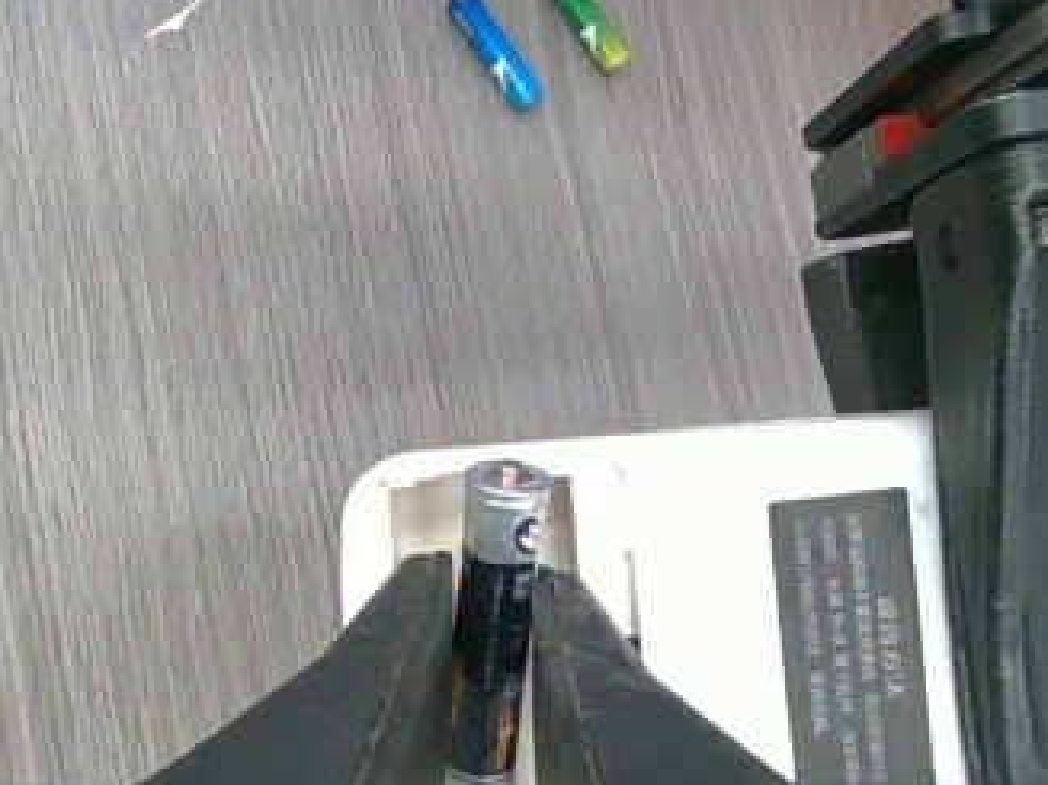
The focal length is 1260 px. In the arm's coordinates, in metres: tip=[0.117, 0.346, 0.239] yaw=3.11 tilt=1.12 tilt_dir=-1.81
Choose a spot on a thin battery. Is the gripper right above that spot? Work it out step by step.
Thin battery: pixel (507, 491)
Going straight down, the gripper lands at: (182, 645)
Offset right in the picture ≈ -0.005 m, ignoring height (the point only appears right of the landing spot because of the viewpoint)
Offset up in the picture ≈ 0.008 m
Picture right, in the arm's axes = (cos(yaw), sin(yaw)) = (cos(3.11), sin(3.11)) = (-1.000, 0.032)
Picture up, in the arm's axes = (-sin(yaw), cos(yaw)) = (-0.032, -1.000)
Move = offset right × picture right + offset up × picture up = -0.005 × (-1.000, 0.032) + 0.008 × (-0.032, -1.000) = (0.005, -0.008) m
New position = tip + move = (0.117, 0.346) + (0.005, -0.008) = (0.122, 0.338) m
Length of the move = √(0.005² + (-0.008)²) = 0.009 m
Lined up (within 0.02 m)? 0.009 < 0.02, so yes
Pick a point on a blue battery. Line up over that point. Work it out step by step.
Blue battery: pixel (507, 65)
Going straight down, the gripper lands at: (182, 645)
Offset right in the picture ≈ 0.091 m
Offset up in the picture ≈ 0.188 m
Picture right, in the arm's axes = (cos(yaw), sin(yaw)) = (cos(3.11), sin(3.11)) = (-1.000, 0.032)
Picture up, in the arm's axes = (-sin(yaw), cos(yaw)) = (-0.032, -1.000)
Move = offset right × picture right + offset up × picture up = 0.091 × (-1.000, 0.032) + 0.188 × (-0.032, -1.000) = (-0.097, -0.185) m
New position = tip + move = (0.117, 0.346) + (-0.097, -0.185) = (0.020, 0.161) m
Length of the move = √((-0.097)² + (-0.185)²) = 0.209 m
Already lined up (within 0.02 m)? 0.209 ≥ 0.02, so no
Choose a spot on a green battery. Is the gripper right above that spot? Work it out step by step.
Green battery: pixel (584, 17)
Going straight down, the gripper lands at: (182, 645)
Offset right in the picture ≈ 0.119 m
Offset up in the picture ≈ 0.212 m
Picture right, in the arm's axes = (cos(yaw), sin(yaw)) = (cos(3.11), sin(3.11)) = (-1.000, 0.032)
Picture up, in the arm's axes = (-sin(yaw), cos(yaw)) = (-0.032, -1.000)
Move = offset right × picture right + offset up × picture up = 0.119 × (-1.000, 0.032) + 0.212 × (-0.032, -1.000) = (-0.126, -0.208) m
New position = tip + move = (0.117, 0.346) + (-0.126, -0.208) = (-0.009, 0.138) m
Length of the move = √((-0.126)² + (-0.208)²) = 0.243 m
Lined up (within 0.02 m)? 0.243 ≥ 0.02, so no
